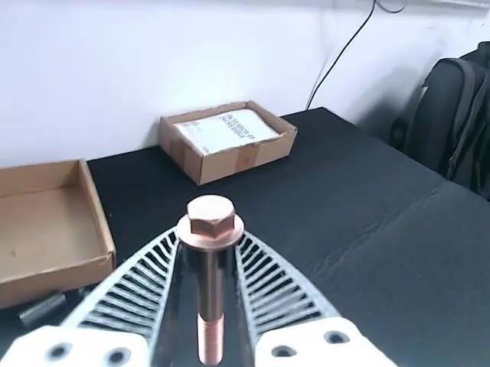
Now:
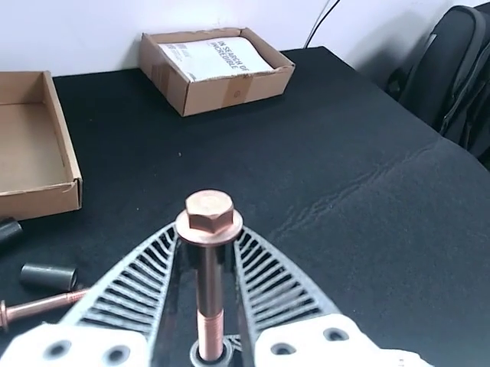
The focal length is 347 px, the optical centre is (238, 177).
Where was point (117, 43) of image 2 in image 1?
[139, 127]
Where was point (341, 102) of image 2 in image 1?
[344, 156]
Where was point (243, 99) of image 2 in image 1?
[253, 164]
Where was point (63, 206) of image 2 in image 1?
[100, 276]
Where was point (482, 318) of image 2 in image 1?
out of view
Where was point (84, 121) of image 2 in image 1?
[114, 198]
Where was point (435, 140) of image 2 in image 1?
[440, 184]
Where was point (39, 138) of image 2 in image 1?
[76, 217]
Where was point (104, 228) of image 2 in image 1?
hidden
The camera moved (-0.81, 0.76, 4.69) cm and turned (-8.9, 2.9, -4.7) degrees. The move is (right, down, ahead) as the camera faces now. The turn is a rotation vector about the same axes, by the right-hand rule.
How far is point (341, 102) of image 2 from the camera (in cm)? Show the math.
Same point in image 1: (344, 156)
Lens distortion: small
Corrected for the turn = (344, 156) rotated by (8.9, -2.9, 4.7) degrees = (331, 110)
Parallax in x = 331 - 341 = -10 px
Pixels from centre = 331 - 238 = 93 px
Depth = (focal length × move right - pixels from centre × move ahead) / parallax = (347 × (-0.81) - 93 × 4.69) / (-10) = (-281.07 - 436.17) / (-10) = -717.24 / (-10) = 71.7 cm
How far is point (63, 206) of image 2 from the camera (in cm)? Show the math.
Same point in image 1: (100, 276)
Lens distortion: small
Corrected for the turn = (100, 276) rotated by (8.9, -2.9, 4.7) degrees = (78, 209)
Parallax in x = 78 - 63 = 15 px
Pixels from centre = 78 - 238 = -160 px
Depth = (focal length × move right - pixels from centre × move ahead) / parallax = (347 × (-0.81) - (-160) × 4.69) / 15 = (-281.07 - (-750.4)) / 15 = 469.33 / 15 = 31.3 cm
